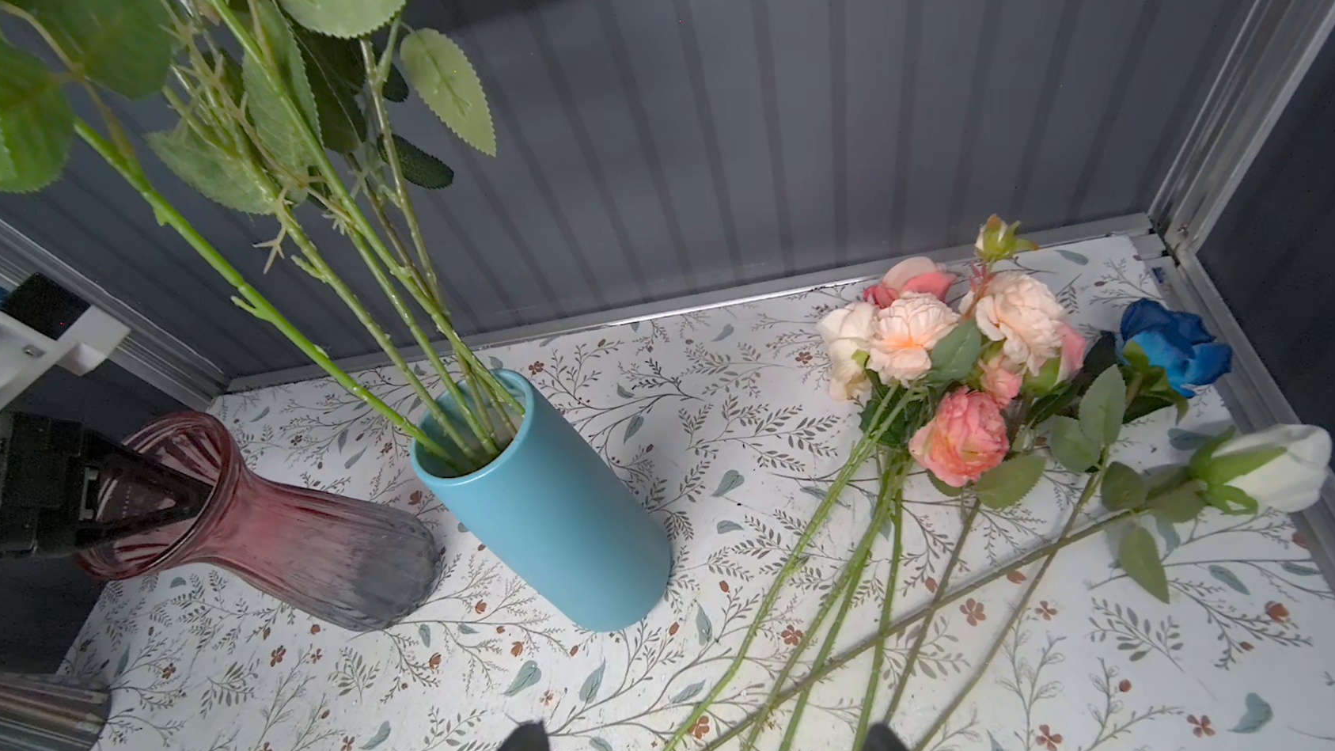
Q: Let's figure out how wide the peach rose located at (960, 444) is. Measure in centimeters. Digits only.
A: 5.6
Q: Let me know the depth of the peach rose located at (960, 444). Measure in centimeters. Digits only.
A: 38.1
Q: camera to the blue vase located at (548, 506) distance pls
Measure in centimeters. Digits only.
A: 29.3
